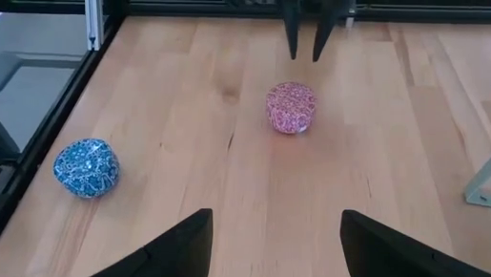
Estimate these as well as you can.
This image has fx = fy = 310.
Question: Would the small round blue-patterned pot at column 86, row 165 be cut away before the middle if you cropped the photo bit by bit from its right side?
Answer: No.

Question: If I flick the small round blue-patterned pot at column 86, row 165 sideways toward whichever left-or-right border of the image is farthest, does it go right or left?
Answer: Right.

